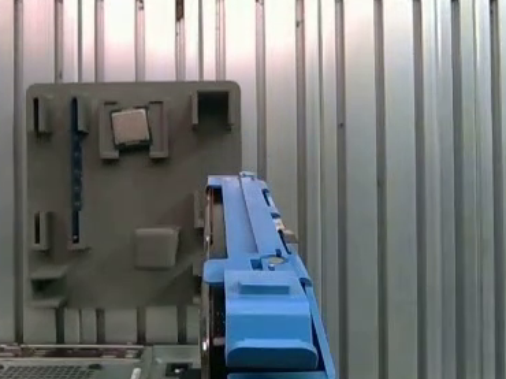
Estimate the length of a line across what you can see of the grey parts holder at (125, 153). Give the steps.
True span: about 21.7 cm
Edges: (134, 84), (134, 307)
Apparent span = 307 - 84 = 223 px
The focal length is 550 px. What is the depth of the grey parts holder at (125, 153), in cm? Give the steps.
Distance = focal length * true span / apparent span = 550 * 21.7 / 223 = 53.5 cm
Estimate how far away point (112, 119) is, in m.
0.516
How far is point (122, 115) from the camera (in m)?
0.516
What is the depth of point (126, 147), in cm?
52.0
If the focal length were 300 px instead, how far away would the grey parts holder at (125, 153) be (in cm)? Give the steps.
Distance = focal length * true span / apparent span = 300 * 21.7 / 223 = 29.2 cm
